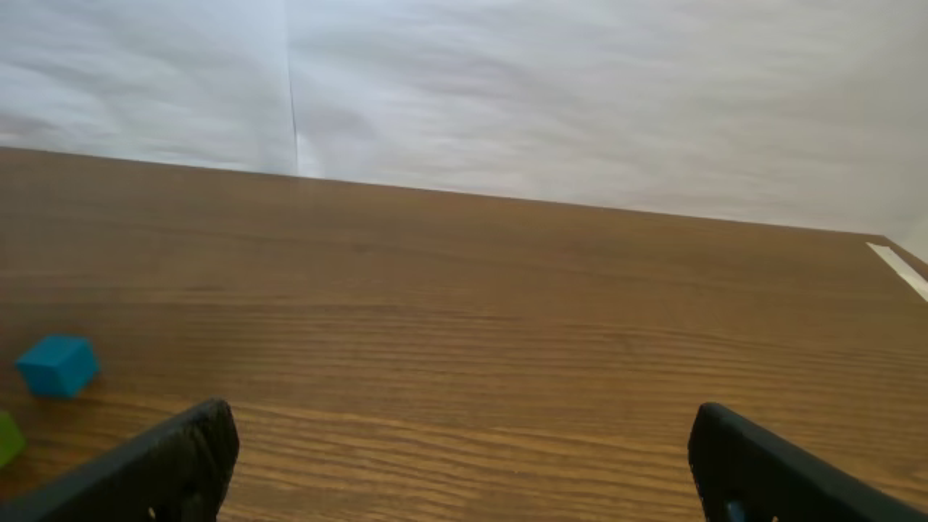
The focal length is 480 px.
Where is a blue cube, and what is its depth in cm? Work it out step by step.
Position in the image: (60, 364)
Edge pixels: (57, 335), (57, 396)
Size in pixels = 396 − 335 = 61 px
Real size ≈ 3.9 cm
Distance = focal length × real size / size in pixels = 480 × 3.9 / 61 = 30.7 cm
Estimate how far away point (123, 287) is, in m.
0.402
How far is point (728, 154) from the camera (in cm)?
60.0
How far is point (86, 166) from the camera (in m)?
0.606
